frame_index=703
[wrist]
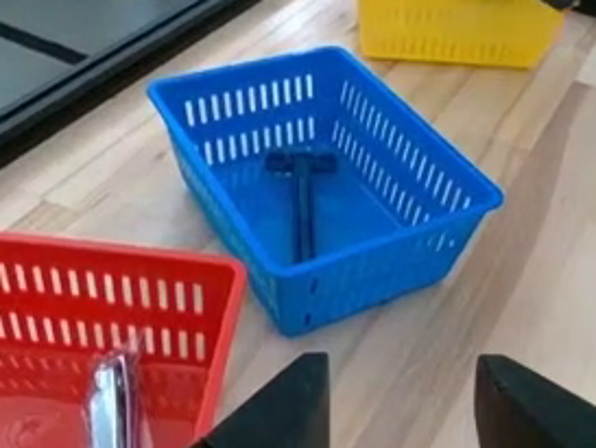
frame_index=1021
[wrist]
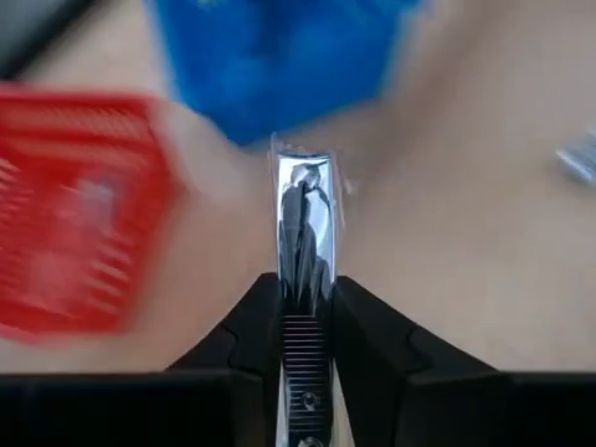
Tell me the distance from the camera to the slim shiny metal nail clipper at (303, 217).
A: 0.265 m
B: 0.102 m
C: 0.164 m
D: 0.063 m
B
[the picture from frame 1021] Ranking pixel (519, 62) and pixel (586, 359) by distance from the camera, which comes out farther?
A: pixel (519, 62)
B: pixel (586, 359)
A
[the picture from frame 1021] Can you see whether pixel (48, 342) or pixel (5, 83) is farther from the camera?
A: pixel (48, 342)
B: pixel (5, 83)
B
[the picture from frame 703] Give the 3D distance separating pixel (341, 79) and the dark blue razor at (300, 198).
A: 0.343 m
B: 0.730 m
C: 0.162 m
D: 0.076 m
D
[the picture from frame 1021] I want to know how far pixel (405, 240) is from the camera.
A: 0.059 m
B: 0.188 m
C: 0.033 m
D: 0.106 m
B
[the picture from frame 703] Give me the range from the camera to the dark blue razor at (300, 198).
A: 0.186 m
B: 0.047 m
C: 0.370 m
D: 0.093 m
C
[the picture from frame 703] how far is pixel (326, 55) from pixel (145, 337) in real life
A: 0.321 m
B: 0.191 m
B
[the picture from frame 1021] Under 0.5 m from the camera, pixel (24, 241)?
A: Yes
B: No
A
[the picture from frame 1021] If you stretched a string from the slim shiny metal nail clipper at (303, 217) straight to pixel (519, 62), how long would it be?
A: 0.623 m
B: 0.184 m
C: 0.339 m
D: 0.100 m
B
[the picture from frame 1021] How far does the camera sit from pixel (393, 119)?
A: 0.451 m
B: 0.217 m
B
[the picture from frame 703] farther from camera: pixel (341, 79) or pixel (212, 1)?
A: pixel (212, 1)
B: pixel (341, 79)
A
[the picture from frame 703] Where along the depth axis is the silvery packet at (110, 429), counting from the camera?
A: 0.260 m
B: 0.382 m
A
